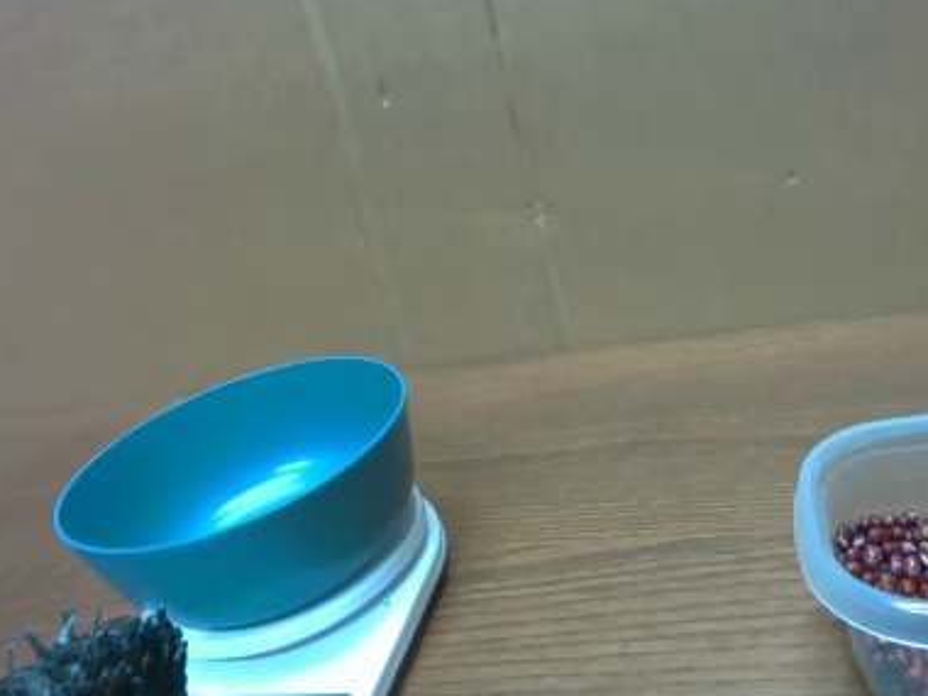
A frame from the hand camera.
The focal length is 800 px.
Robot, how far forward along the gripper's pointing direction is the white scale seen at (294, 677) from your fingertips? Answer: 18.3 cm
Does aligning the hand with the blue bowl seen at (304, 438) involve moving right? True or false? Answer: false
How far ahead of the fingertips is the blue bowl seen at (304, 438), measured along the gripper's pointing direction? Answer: 32.6 cm
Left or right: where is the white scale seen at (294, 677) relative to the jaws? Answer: left
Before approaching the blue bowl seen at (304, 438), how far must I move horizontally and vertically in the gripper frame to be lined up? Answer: left 15.7 cm; down 15.4 cm
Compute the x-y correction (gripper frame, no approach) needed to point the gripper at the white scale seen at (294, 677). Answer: left 12.1 cm; down 19.2 cm
